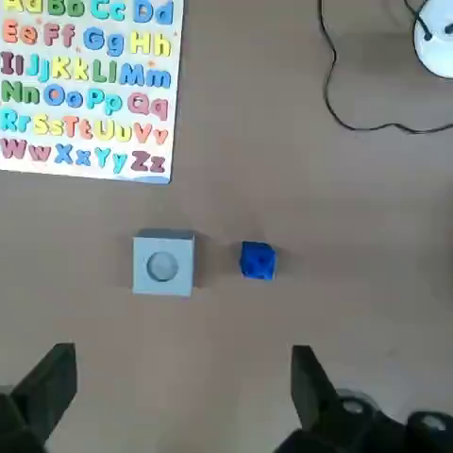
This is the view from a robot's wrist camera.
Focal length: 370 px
If a zoomed-in crop is centered on the block at (x=163, y=268) and I want it on the toy instead, which way do I slide the crop, left or right?
=> Right
Would denying that the toy is to the left of the block at (x=163, y=268) be a mistake?
=> No
